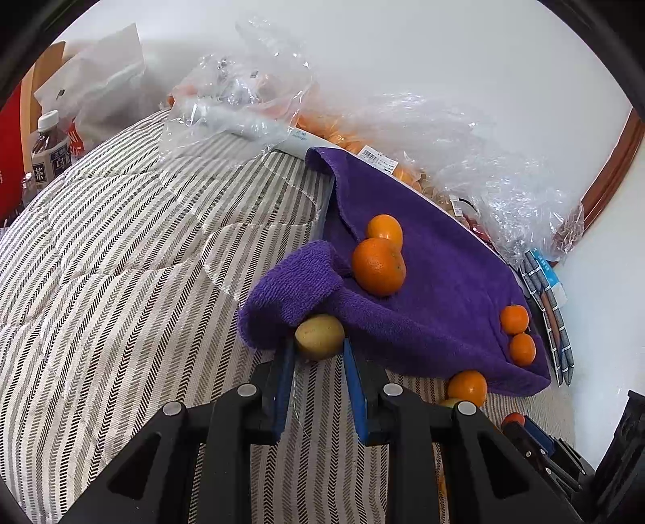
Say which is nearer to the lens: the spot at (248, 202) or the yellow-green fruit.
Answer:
the yellow-green fruit
